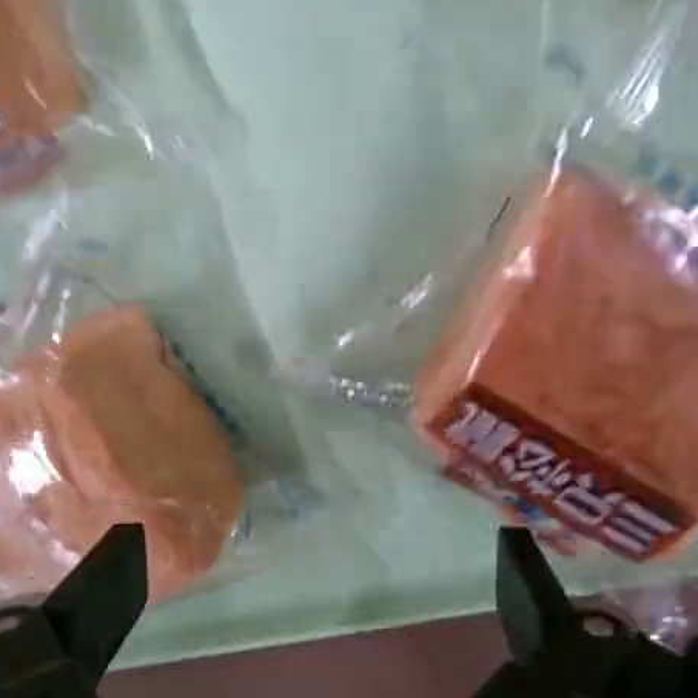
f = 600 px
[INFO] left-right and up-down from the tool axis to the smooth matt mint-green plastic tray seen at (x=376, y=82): 1.3 centimetres to the right; 11.9 centimetres up
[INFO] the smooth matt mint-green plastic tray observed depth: 16.1 centimetres
